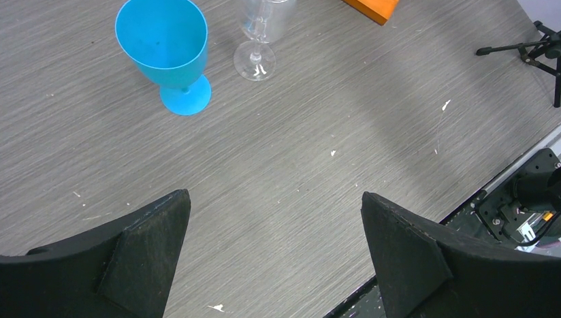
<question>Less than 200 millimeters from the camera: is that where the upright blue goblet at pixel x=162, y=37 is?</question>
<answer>Nope.</answer>
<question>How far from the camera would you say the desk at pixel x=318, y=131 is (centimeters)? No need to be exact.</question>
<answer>47</answer>
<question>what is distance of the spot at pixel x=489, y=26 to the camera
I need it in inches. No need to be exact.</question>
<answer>22</answer>
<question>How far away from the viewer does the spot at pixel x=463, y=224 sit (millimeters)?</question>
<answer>484</answer>
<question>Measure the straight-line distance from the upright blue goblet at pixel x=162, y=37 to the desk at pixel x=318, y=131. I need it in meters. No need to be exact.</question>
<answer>0.26</answer>
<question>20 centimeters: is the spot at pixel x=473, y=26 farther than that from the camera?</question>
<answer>Yep.</answer>
